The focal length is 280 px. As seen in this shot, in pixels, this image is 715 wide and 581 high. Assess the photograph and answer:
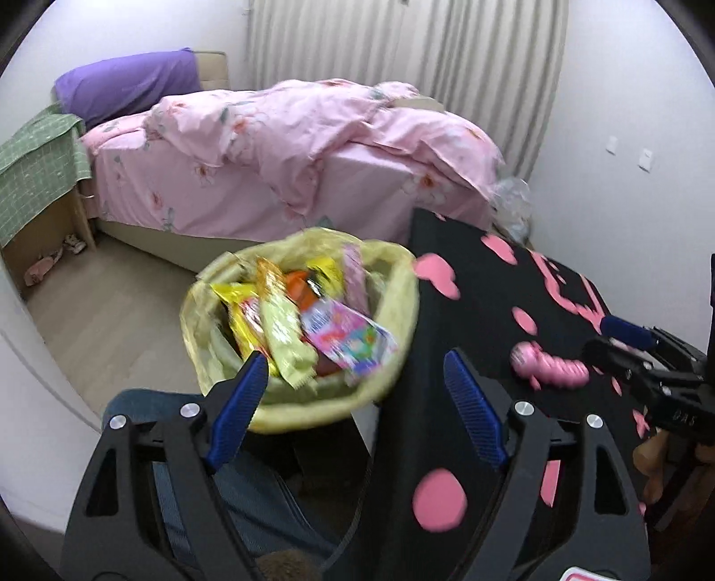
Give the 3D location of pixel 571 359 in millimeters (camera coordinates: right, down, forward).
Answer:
(316, 108, 295)

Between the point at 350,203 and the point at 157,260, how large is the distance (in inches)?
38.51

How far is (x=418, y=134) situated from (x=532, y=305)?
1.324 feet

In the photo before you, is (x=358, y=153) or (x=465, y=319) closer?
(x=465, y=319)

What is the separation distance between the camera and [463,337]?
0.934 ft

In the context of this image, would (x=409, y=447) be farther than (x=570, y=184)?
No

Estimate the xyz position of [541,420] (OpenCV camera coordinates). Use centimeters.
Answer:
(5.6, 4.0, 6.1)

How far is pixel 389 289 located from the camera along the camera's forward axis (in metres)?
0.308

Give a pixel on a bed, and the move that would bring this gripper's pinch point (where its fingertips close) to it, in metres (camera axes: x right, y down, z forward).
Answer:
(286, 178), offset (-0.143, -0.260, 0.408)

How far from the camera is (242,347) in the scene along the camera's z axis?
24.4cm

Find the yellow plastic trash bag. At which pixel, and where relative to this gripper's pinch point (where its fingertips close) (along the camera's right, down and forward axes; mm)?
(401, 285), offset (54, -34, 178)

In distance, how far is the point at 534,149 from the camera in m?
1.710

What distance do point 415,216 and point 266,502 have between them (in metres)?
0.491

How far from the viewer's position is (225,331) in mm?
267

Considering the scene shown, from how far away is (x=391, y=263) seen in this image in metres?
0.358

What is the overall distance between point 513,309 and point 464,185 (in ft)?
0.898

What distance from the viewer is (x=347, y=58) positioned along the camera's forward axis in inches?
67.43

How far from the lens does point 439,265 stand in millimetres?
373
